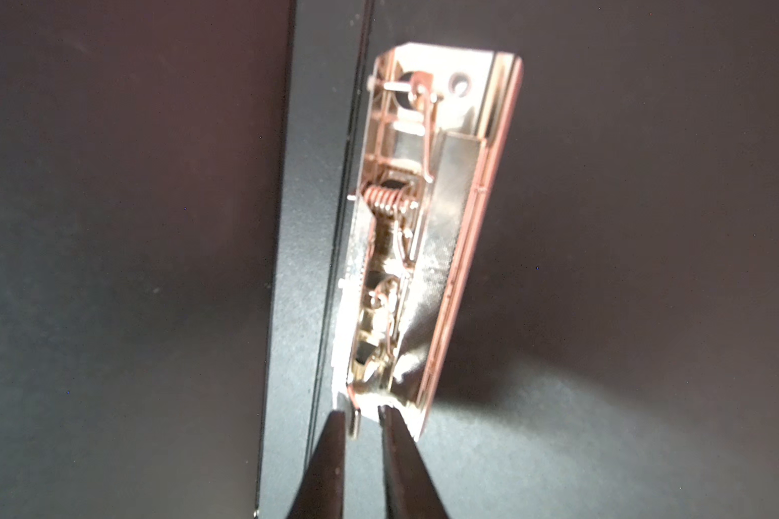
**Question:** Length of the metal clip?
**Answer:** 0.101 m.

**Question:** Teleop here, how wide is the metal clip so I can set the jaws?
**Answer:** 0.030 m.

